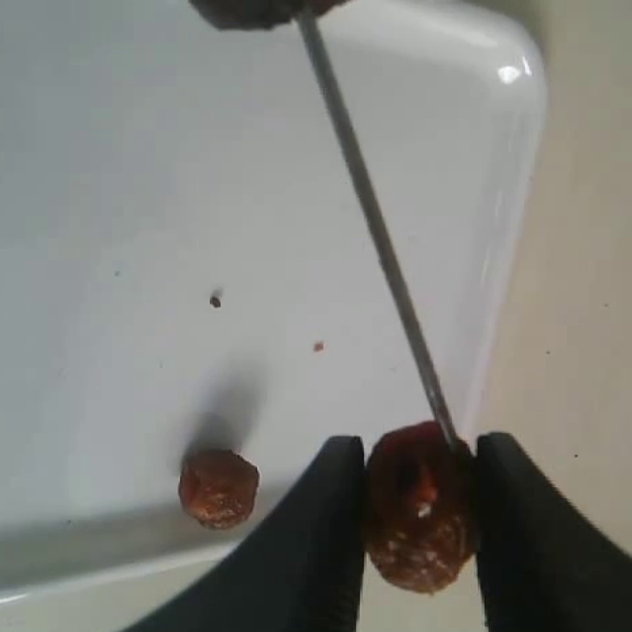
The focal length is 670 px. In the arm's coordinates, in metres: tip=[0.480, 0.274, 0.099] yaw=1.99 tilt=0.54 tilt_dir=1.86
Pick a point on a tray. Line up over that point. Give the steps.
Tray: pixel (164, 175)
Going straight down, the gripper lands at: (421, 484)
Gap right in the image ~ -0.014 m
Gap up in the image ~ 0.033 m
Image right, in the arm's axes = (cos(yaw), sin(yaw)) = (cos(1.99), sin(1.99)) = (-0.407, 0.913)
Image up, in the arm's axes = (-sin(yaw), cos(yaw)) = (-0.913, -0.407)
Move = gap right * image right + gap up * image up = -0.014 * (-0.407, 0.913) + 0.033 * (-0.913, -0.407) = (-0.024, -0.026) m
Target = tip + move = (0.480, 0.274) + (-0.024, -0.026) = (0.456, 0.248) m
Length of the move = sqrt((-0.024)**2 + (-0.026)**2) = 0.035 m
Already lined up (within 0.02 m)? 0.035 >= 0.02, so no
